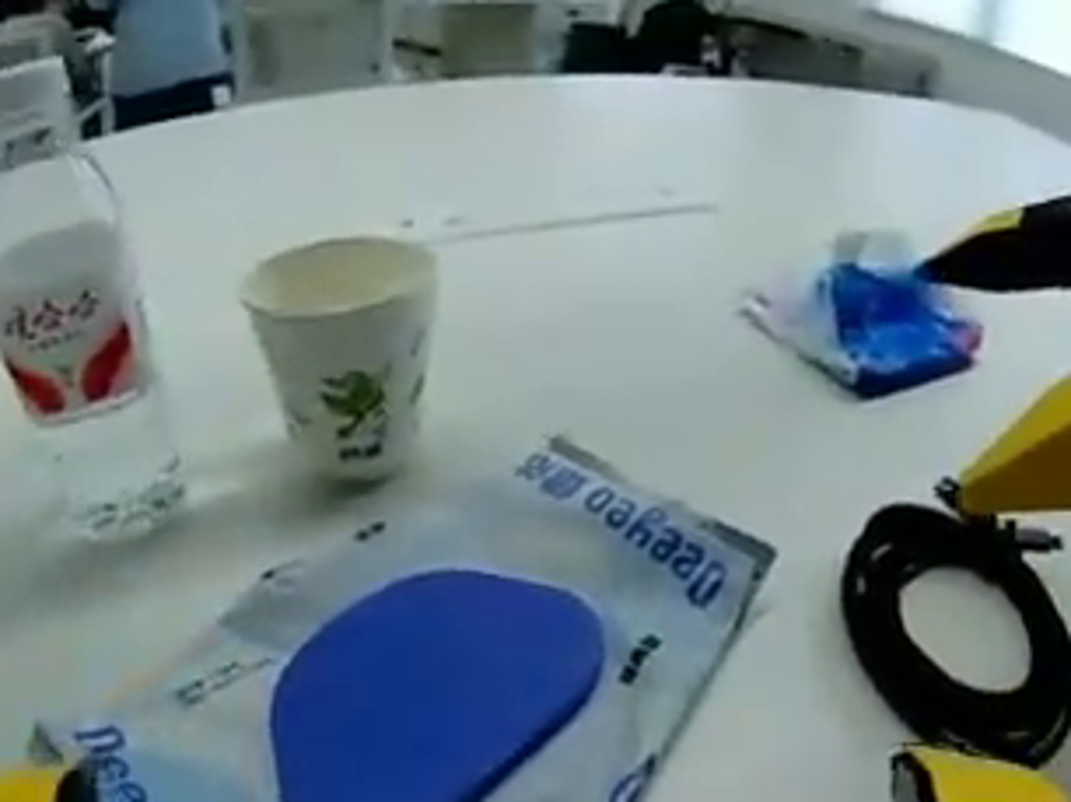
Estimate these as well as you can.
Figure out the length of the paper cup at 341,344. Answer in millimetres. 96 millimetres
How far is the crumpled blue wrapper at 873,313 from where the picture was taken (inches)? 14.9 inches
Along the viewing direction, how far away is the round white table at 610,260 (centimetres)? 47.0 centimetres
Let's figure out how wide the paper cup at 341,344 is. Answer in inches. 2.3 inches
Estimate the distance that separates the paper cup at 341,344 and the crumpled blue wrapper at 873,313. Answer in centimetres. 30.9 centimetres
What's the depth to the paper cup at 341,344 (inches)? 9.8 inches
